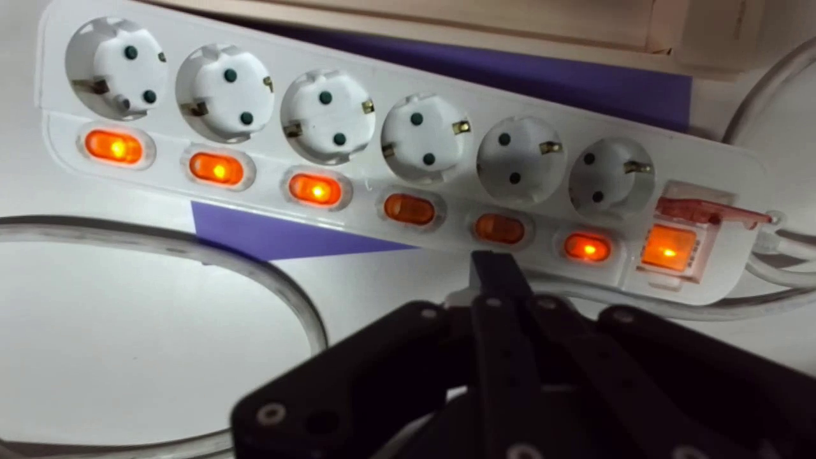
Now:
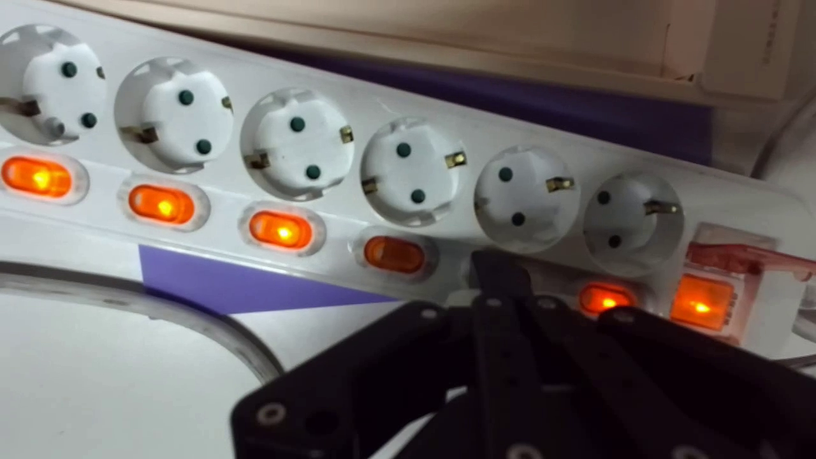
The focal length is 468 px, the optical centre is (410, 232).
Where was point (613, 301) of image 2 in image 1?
[593, 247]
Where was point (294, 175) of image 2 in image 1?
[324, 142]
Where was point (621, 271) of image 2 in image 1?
[601, 222]
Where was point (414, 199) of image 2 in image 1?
[426, 161]
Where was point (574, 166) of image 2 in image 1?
[563, 132]
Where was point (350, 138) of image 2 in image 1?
[371, 109]
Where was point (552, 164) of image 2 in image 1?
[545, 131]
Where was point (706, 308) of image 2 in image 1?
[673, 253]
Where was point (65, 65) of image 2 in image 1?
[127, 48]
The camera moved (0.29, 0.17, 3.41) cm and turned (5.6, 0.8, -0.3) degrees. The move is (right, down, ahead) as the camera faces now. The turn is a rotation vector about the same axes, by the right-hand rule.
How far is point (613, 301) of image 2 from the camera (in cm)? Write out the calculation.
Match in image 1: (593, 247)
Lens distortion: small
Corrected for the turn = (593, 247) rotated by (-5.6, -0.8, 0.3) degrees = (587, 294)
Disparity in x = 587 - 613 = -26 px
Pixels from centre = 587 - 410 = 177 px
Depth = (focal length * move right - pixels from centre * move ahead) / disparity = (468 * 0.29 - 177 * 3.41) / (-26) = (135.72 - 603.57) / (-26) = -467.85 / (-26) = 18.0 cm
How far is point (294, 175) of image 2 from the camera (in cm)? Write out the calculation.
Match in image 1: (324, 142)
Lens distortion: small
Corrected for the turn = (324, 142) rotated by (-5.6, -0.8, 0.3) degrees = (319, 188)
Disparity in x = 319 - 294 = 25 px
Pixels from centre = 319 - 410 = -91 px
Depth = (focal length * move right - pixels from centre * move ahead) / disparity = (468 * 0.29 - (-91) * 3.41) / 25 = (135.72 - (-310.31)) / 25 = 446.03 / 25 = 17.8 cm
